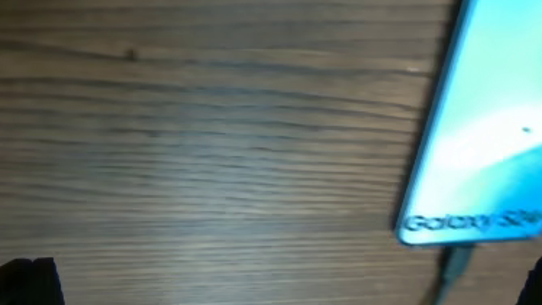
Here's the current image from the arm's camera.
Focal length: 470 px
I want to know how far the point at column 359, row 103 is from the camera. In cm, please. 17.0
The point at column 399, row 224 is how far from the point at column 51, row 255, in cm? 14.1
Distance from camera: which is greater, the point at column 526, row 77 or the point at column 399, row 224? point at column 399, row 224
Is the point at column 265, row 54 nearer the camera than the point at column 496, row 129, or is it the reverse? point at column 265, row 54
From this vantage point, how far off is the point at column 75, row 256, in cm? 18.8
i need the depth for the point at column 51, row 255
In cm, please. 18.6
